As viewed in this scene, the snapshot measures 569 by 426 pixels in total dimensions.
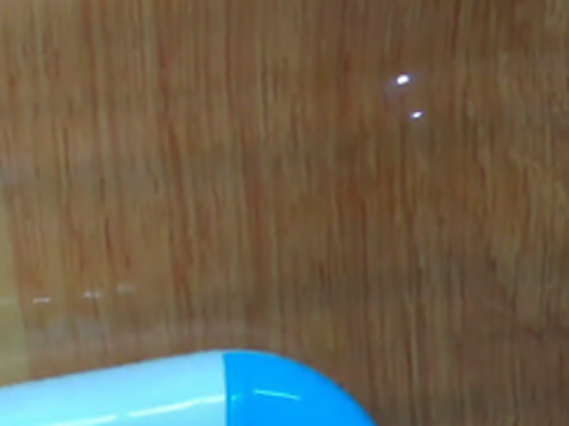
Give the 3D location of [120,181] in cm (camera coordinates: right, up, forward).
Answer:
(-4.3, 0.8, 27.4)

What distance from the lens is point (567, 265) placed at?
307 mm

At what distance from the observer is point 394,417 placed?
0.306 m

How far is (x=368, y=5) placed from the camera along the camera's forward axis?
0.280 meters

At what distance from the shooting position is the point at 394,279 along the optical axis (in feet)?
0.974

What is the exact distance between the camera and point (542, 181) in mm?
300

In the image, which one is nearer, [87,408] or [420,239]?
[87,408]

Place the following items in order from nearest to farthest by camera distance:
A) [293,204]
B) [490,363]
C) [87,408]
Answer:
1. [87,408]
2. [293,204]
3. [490,363]

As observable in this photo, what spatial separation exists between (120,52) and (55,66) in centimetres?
1.7

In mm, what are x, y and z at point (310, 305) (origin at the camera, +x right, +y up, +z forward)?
(7, -25, 293)

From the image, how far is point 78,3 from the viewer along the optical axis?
0.858ft

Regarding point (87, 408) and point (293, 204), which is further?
point (293, 204)

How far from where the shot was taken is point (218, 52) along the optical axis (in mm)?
274

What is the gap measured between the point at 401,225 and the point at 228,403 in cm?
6.8

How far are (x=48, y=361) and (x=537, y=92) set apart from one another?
0.488 feet

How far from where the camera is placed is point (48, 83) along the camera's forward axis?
0.866 feet

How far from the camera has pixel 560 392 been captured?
31.6 cm

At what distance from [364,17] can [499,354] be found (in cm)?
10.2

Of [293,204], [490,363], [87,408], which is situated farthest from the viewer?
[490,363]

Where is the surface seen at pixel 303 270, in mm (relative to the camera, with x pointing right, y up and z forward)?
(5, -16, 291)

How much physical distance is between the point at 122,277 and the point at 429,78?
96 mm

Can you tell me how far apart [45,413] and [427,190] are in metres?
0.117

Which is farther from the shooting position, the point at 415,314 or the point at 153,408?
the point at 415,314
